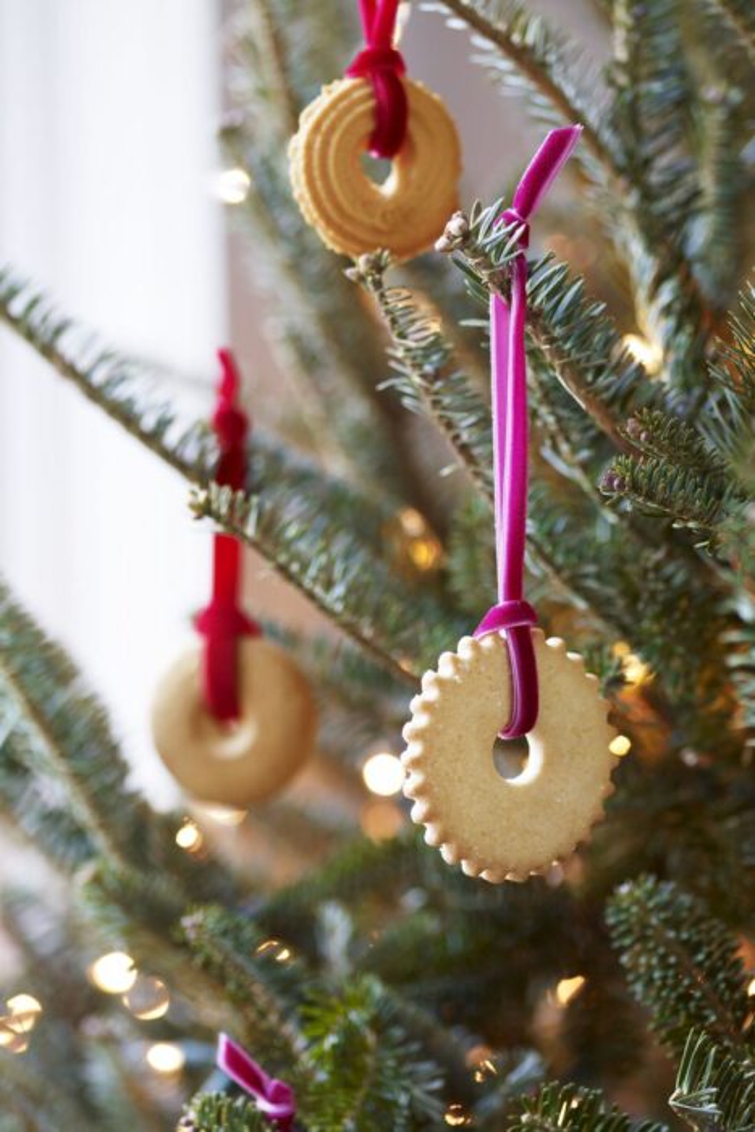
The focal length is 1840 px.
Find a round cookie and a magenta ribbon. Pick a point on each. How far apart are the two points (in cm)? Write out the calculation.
Round cookie: at (471, 772), depth ≈ 46.3 cm
Magenta ribbon: at (513, 442), depth ≈ 46.4 cm
Offset in the image plane ≈ 8.4 cm
Depth offset = 46.4 - 46.3 = 0.1 cm
Distance = sqrt(offset in the image plane^2 + depth offset^2) = sqrt(8.4^2 + 0.1^2) = 8.4 cm
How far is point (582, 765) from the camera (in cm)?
47.4
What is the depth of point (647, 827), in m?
0.595
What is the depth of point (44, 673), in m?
0.602
